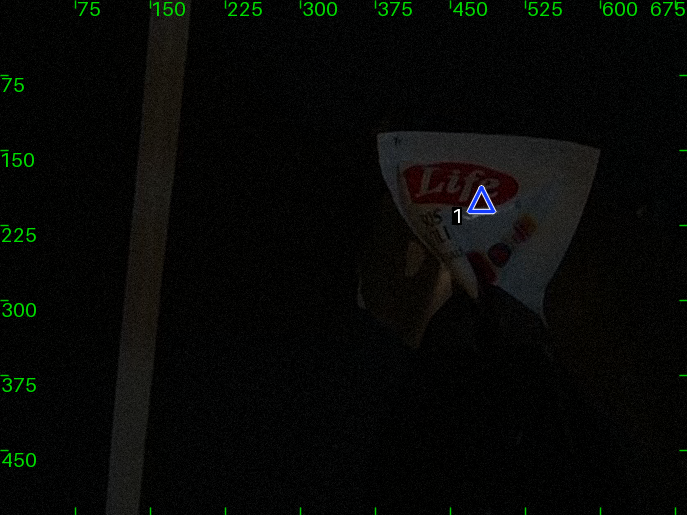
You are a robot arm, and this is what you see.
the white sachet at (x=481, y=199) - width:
39 millimetres.
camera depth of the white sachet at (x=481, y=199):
124 millimetres.
